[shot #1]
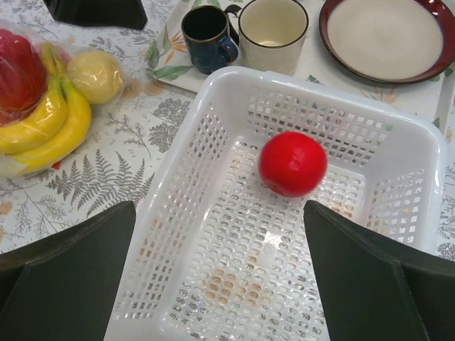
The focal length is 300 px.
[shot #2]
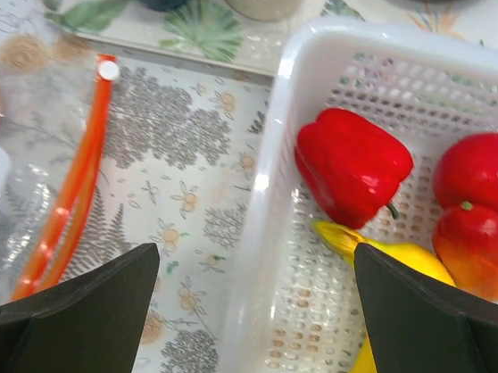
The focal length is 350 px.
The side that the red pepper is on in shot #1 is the left.
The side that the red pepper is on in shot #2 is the right.
